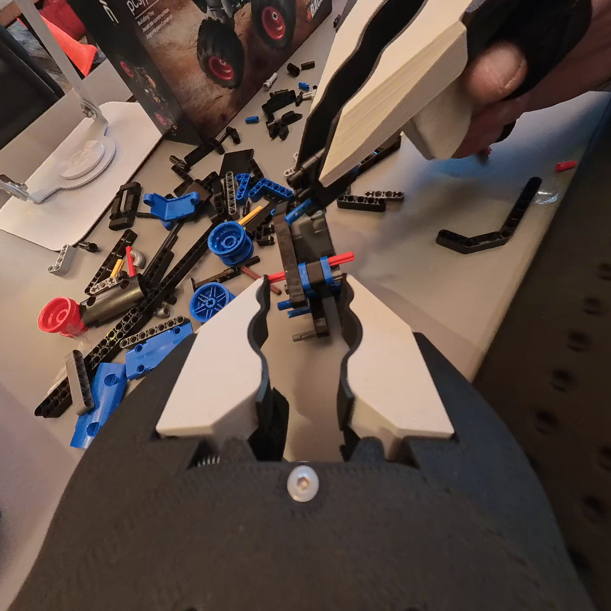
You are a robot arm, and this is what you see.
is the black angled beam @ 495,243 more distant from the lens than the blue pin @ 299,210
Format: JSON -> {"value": true}
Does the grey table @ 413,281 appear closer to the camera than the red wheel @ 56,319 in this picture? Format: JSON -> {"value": true}
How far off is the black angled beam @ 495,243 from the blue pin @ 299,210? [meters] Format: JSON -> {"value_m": 0.131}
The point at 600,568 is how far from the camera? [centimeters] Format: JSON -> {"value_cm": 9.6}
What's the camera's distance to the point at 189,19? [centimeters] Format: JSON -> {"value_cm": 21.9}
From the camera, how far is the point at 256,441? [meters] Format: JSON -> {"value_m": 0.150}
